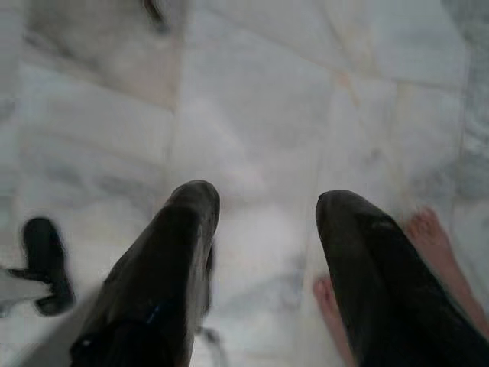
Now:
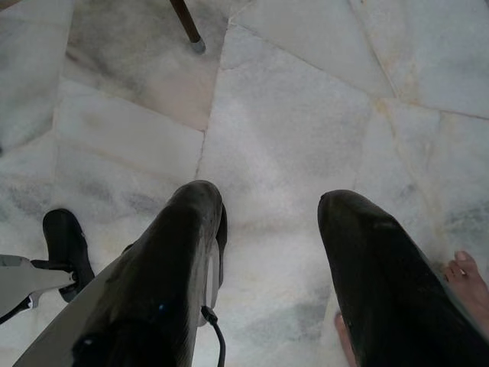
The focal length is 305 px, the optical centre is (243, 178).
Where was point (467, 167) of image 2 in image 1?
[425, 133]
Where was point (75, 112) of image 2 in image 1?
[38, 97]
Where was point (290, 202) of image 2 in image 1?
[262, 176]
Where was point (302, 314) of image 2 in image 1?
[280, 285]
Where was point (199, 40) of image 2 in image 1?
[162, 20]
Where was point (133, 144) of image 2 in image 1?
[101, 127]
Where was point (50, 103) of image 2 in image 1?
[11, 89]
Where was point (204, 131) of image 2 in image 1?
[173, 111]
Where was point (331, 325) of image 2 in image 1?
[309, 293]
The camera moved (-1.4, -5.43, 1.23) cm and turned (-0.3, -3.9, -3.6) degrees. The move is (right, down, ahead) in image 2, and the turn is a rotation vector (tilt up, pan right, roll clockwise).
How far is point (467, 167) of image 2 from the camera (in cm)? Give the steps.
Same point in image 1: (425, 133)
Lens distortion: small
Corrected for the turn = (425, 133) rotated by (0.3, 3.9, 3.6) degrees = (457, 142)
Parallax in y = 142 - 167 = -25 px
Pixels from centre = 142 - 178 = -36 px
Depth = (focal length * move down - pixels from centre * move ahead) / parallax = (305 * (-5.43) - (-36) * 1.23) / (-25) = (-1656.15 - (-44.28)) / (-25) = -1611.87 / (-25) = 64.5 cm
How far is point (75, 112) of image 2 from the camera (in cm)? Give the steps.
Same point in image 1: (38, 97)
Lens distortion: small
Corrected for the turn = (38, 97) rotated by (0.3, 3.9, 3.6) degrees = (72, 87)
Parallax in y = 87 - 112 = -25 px
Pixels from centre = 87 - 178 = -91 px
Depth = (focal length * move down - pixels from centre * move ahead) / parallax = (305 * (-5.43) - (-91) * 1.23) / (-25) = (-1656.15 - (-111.93)) / (-25) = -1544.22 / (-25) = 61.8 cm
